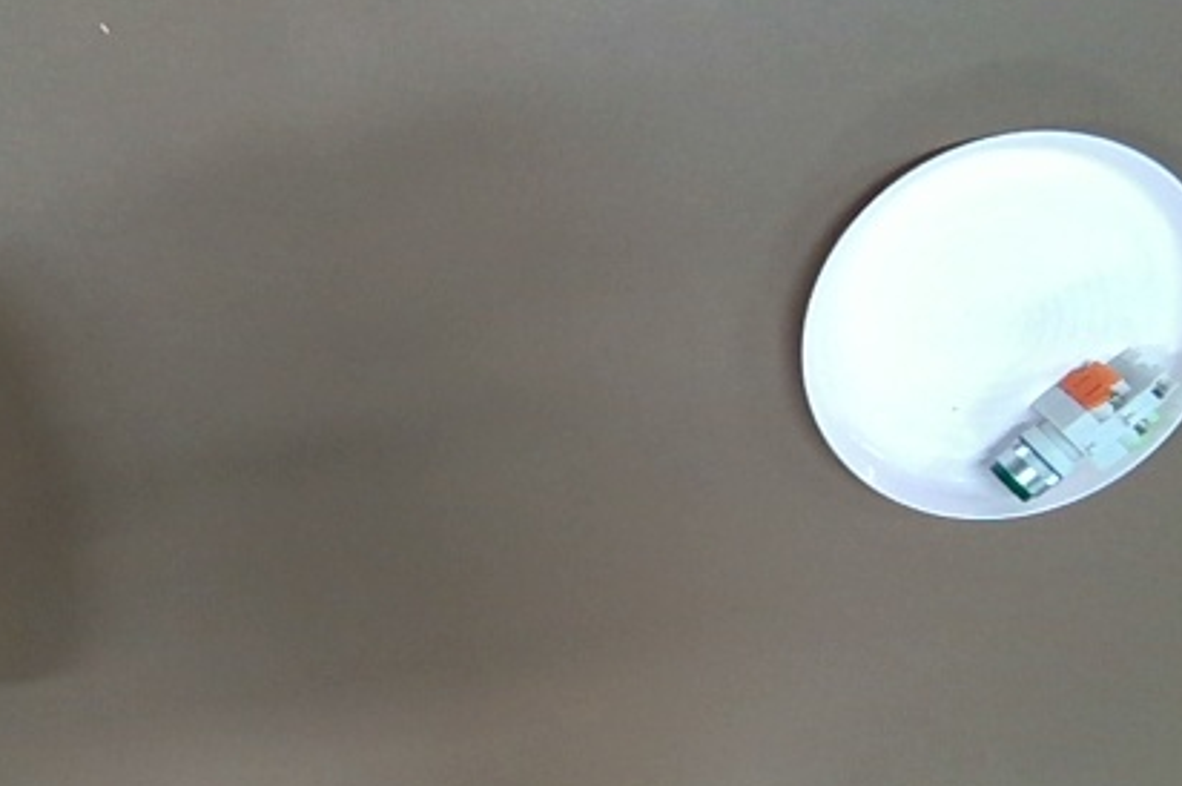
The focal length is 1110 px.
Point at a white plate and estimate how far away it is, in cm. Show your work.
Pixel: (1028, 256)
Endpoints: (1015, 133), (1015, 514)
Span in the image = 514 - 133 = 381 px
Actual span ≈ 18.1 cm
Depth = focal length · actual span / span in the image = 1110 · 18.1 / 381 = 52.7 cm
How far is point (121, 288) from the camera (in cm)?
56.7
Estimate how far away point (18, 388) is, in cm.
59.5
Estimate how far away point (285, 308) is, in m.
0.561
